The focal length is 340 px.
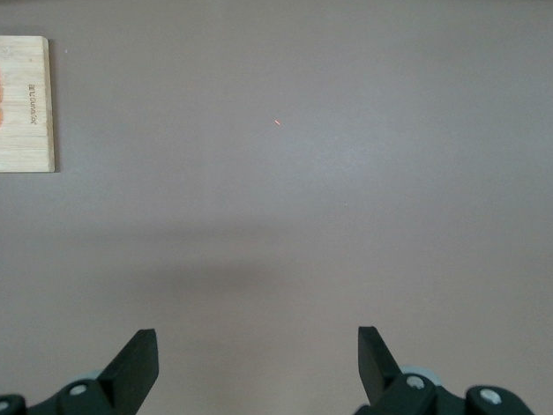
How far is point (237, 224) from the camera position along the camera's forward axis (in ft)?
2.08

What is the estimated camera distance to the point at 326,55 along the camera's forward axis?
60.9 cm

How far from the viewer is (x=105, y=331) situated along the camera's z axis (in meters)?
0.66

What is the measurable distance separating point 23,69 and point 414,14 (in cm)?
69.8

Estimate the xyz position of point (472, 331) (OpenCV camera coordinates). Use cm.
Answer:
(37.5, 23.9, 64.2)

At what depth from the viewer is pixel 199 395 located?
2.174 feet

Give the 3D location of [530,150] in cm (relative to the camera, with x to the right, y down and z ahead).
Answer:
(46.6, -10.5, 61.5)

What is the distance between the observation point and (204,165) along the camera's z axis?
0.63 m

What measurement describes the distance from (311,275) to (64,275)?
1.537 feet

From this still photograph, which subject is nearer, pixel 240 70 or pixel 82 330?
pixel 240 70

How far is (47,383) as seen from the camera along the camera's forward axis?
26.18 inches

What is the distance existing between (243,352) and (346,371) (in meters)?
0.20

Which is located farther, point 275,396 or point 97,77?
point 275,396

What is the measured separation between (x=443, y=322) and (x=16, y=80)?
0.89m

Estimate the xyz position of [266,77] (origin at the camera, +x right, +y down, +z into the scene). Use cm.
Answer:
(-1.7, -23.3, 61.4)

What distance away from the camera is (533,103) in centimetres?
60.8

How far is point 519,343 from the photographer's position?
0.64 metres

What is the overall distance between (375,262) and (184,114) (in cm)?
44.4

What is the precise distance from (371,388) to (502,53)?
692 millimetres

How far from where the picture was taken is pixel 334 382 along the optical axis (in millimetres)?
656

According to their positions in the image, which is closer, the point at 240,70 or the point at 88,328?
the point at 240,70
